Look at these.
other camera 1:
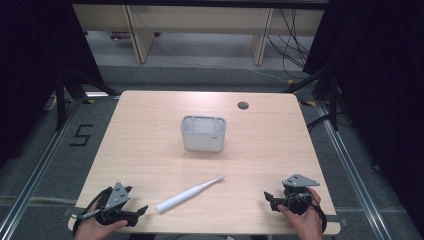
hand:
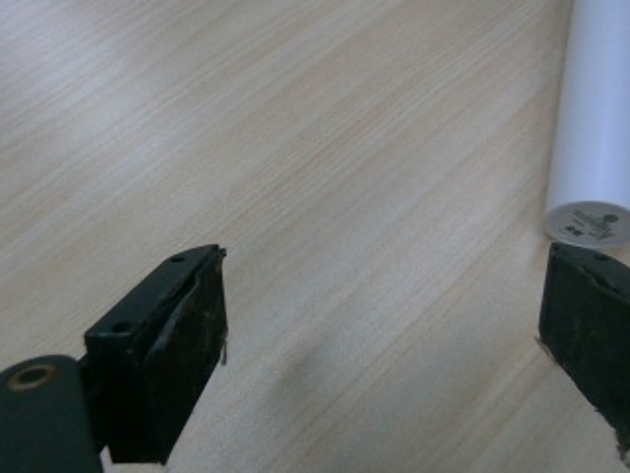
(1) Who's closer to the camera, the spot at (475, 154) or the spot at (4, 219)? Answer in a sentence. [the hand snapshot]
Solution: The spot at (475, 154) is nearer.
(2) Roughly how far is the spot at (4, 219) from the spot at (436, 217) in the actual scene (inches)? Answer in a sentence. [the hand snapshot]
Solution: The distance is about 6.8 in.
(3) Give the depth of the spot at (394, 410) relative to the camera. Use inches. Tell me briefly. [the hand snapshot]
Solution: Roughly 4.7 in from the viewpoint.
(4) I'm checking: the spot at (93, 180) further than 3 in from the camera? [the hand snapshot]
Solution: Yes.
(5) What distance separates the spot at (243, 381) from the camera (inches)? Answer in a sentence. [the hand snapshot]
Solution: The depth is 5.3 in.
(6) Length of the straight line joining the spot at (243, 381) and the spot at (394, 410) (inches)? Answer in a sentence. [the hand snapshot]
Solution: I'd say 1.9 in.
